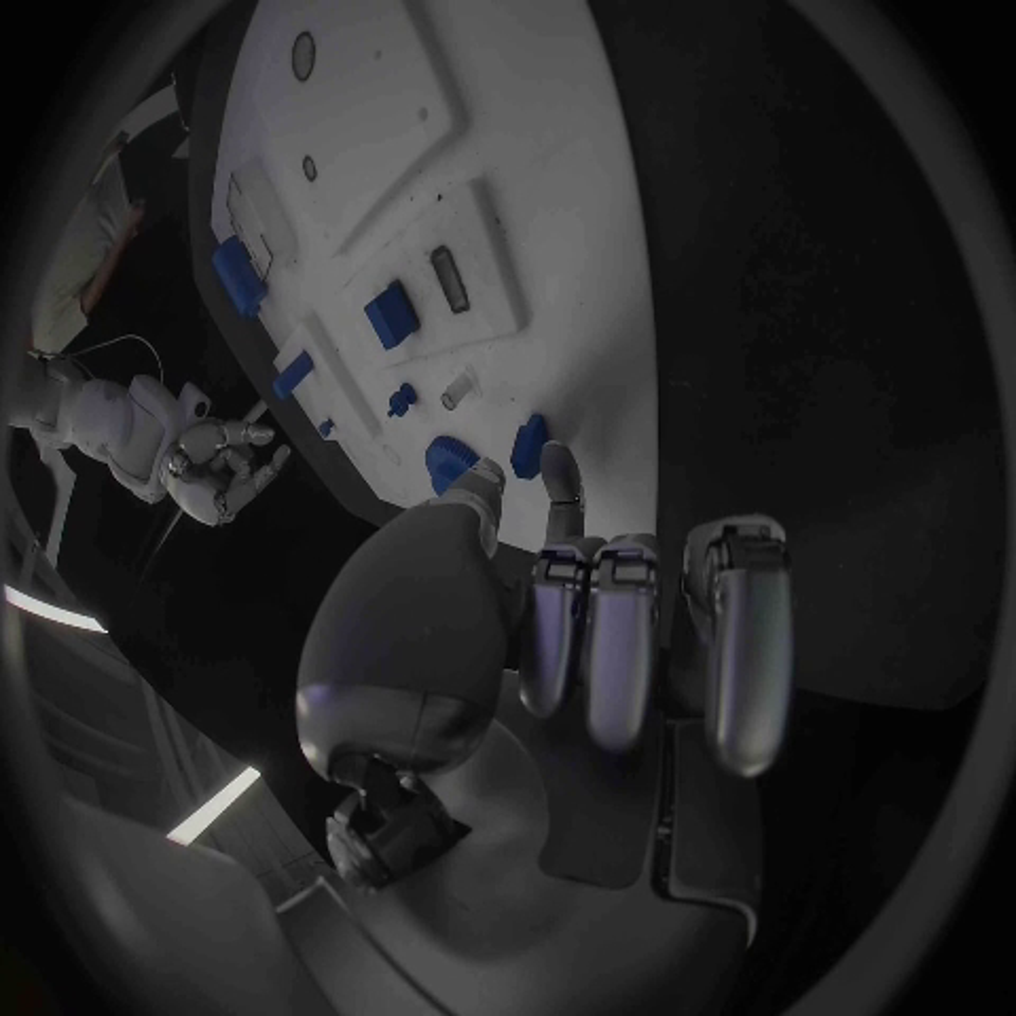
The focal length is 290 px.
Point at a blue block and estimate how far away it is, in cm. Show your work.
Position in the image: (392, 316)
Endpoints: (381, 294), (404, 337)
Size in pixels = sqrt((404 - 381)^2 + (337 - 294)^2) = 49 px
Actual size ≈ 2.1 cm
Distance = focal length * actual size / size in pixels = 290 * 2.1 / 49 = 12.4 cm
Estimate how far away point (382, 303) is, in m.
0.11
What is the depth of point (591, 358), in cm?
10.9
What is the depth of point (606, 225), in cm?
7.2
